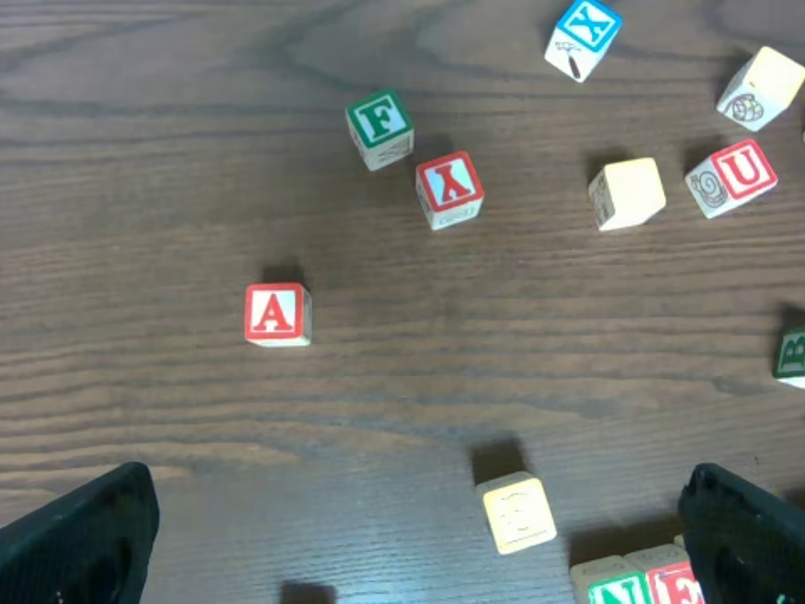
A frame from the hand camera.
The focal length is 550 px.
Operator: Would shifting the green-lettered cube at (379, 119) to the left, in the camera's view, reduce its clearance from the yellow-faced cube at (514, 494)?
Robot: no
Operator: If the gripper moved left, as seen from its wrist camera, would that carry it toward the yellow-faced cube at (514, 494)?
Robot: no
